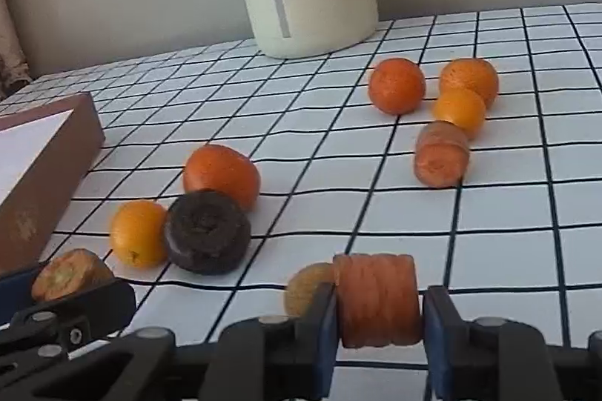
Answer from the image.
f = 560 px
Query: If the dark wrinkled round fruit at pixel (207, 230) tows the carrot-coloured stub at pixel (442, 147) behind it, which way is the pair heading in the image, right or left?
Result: left
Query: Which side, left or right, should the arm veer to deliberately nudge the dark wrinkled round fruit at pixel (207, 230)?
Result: left
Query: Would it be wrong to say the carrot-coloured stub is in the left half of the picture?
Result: yes
